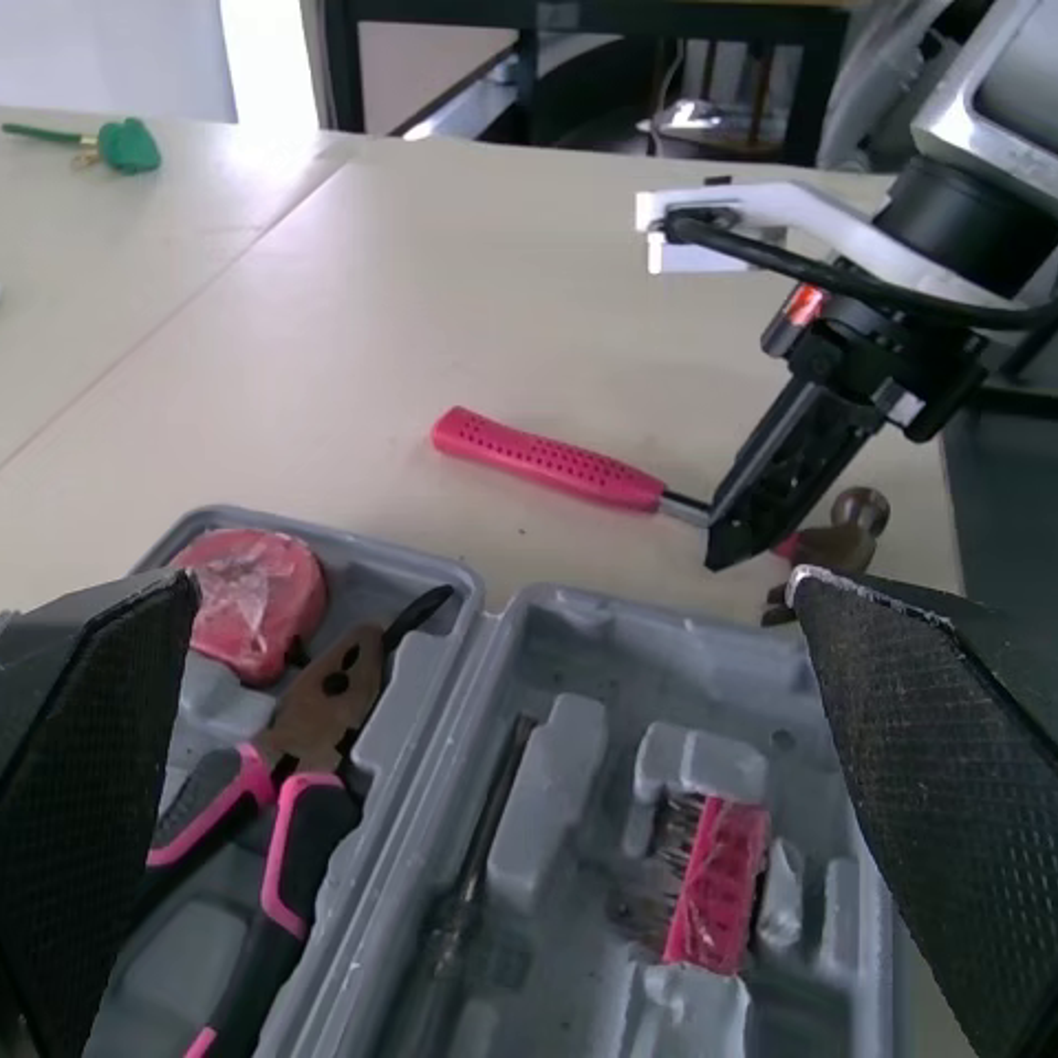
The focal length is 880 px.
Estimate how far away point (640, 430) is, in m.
0.389
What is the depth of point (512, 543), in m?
0.336
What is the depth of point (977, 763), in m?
0.070
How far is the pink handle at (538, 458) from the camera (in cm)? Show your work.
Real span ≈ 10.0 cm
Edges: (436, 424), (660, 499)
Span in pixels = sqrt((660 - 436)^2 + (499 - 424)^2) = 236 px
Depth = focal length * real span / span in pixels = 880 * 10.0 / 236 = 37.3 cm
